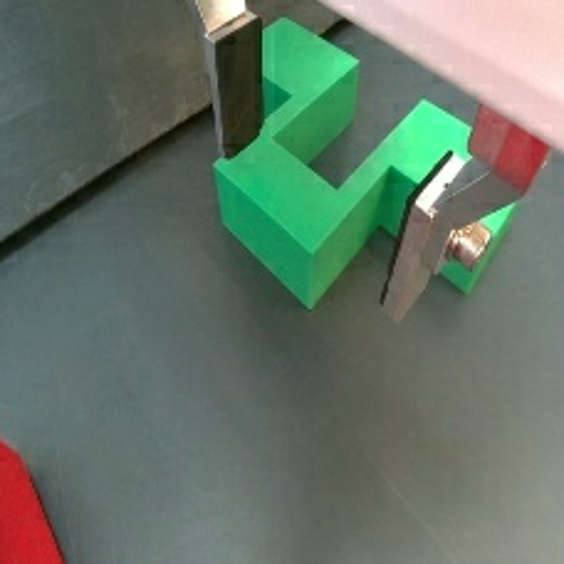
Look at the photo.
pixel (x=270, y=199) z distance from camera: 16.8 cm
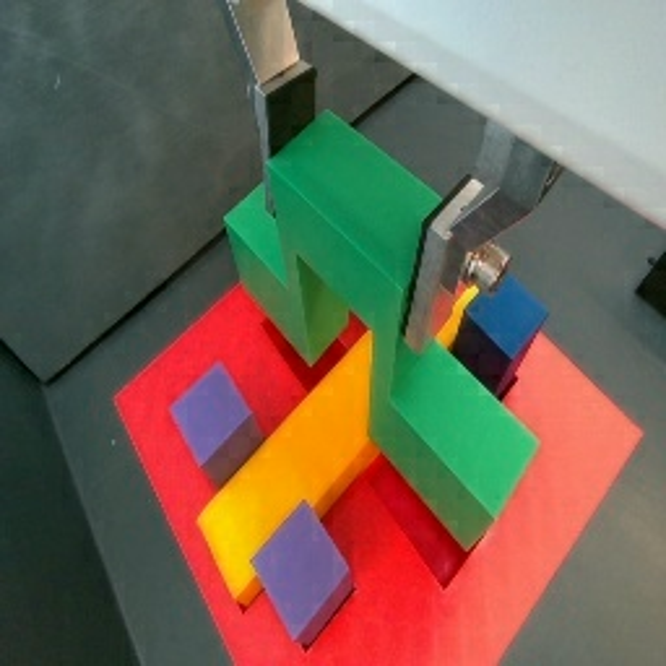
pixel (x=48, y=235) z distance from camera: 32.0 cm
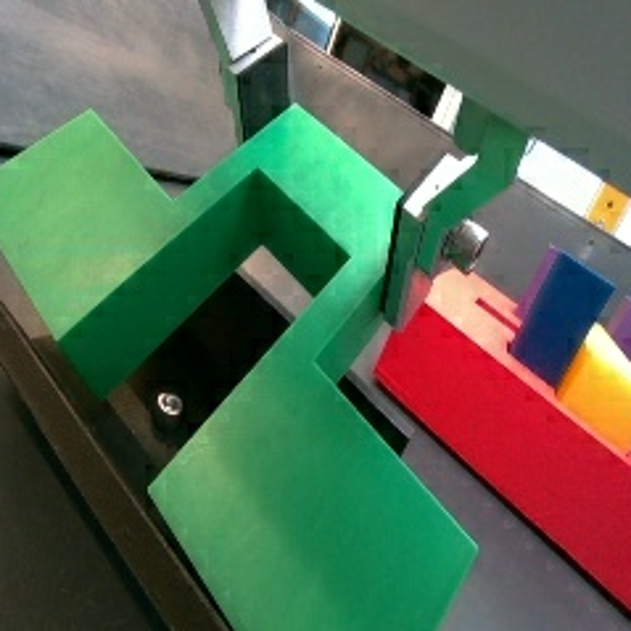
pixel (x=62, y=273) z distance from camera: 11.6 cm
